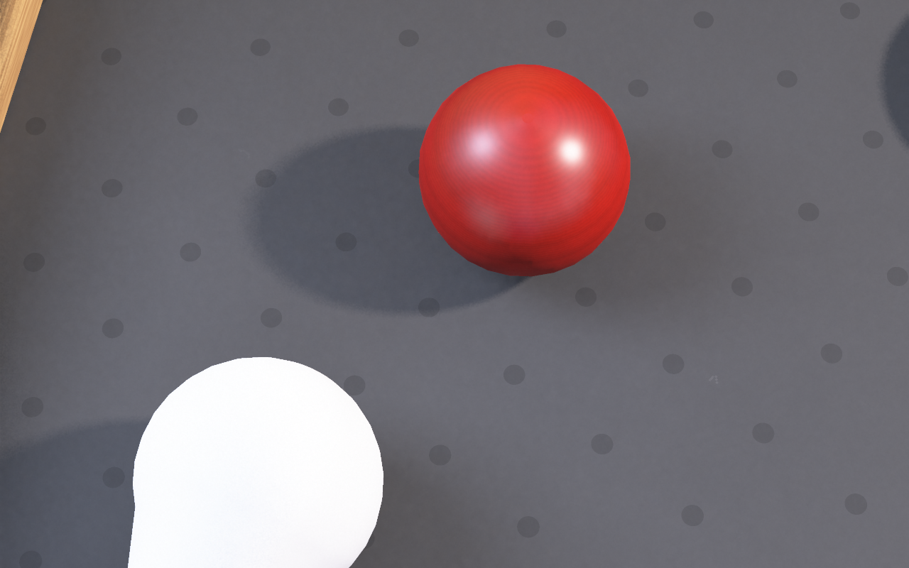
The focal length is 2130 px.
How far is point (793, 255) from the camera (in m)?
0.446
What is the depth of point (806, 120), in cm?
46.0
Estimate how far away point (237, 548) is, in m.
0.377
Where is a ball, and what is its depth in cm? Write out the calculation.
Position in the image: (524, 170)
Edge pixels: (419, 170), (630, 170)
Size in pixels = 630 - 419 = 211 px
True size ≈ 4.2 cm
Distance from the camera = focal length · true size / size in pixels = 2130 · 4.2 / 211 = 42.4 cm
